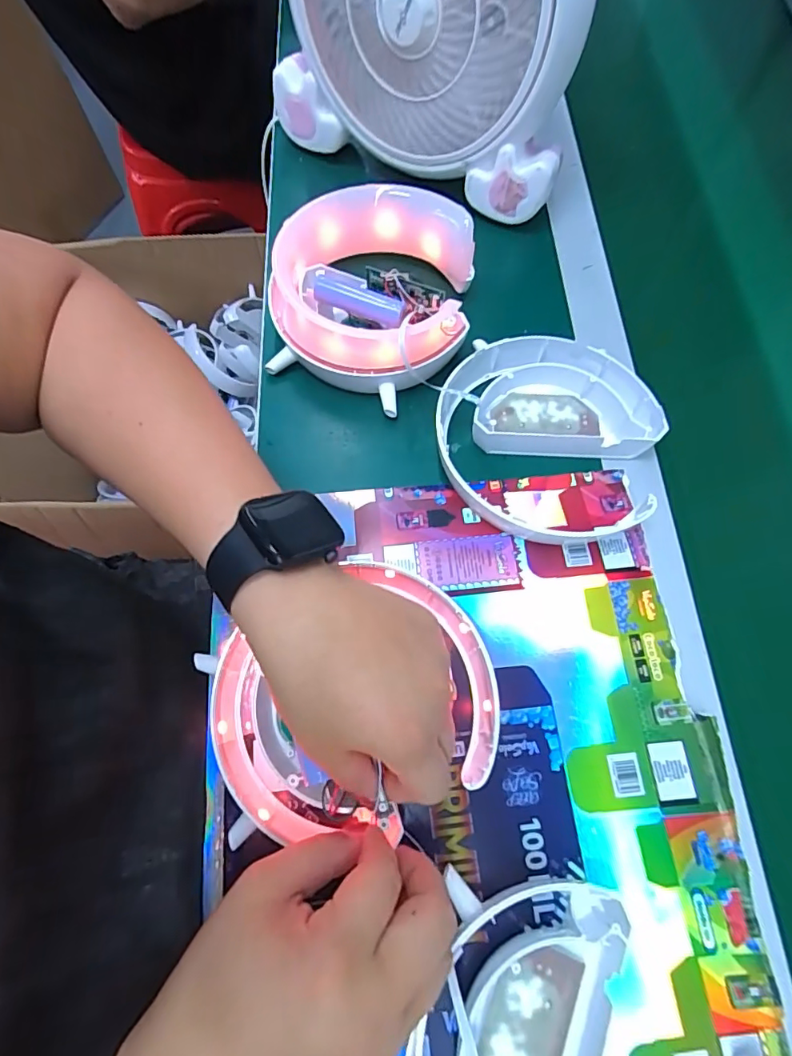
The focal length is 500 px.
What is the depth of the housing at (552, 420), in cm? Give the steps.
Opposite edges: (435, 428), (669, 428)
Real size ≈ 16.3 cm
Size in pixels = 669 - 435 = 234 px
Distance = focal length × real size / size in pixels = 500 × 16.3 / 234 = 34.8 cm
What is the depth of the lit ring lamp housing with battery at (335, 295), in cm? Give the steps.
Opposite edges: (389, 184), (389, 419)
Real size ≈ 17.6 cm
Size in pixels = 419 - 184 = 235 px
Distance = focal length × real size / size in pixels = 500 × 17.6 / 235 = 37.4 cm
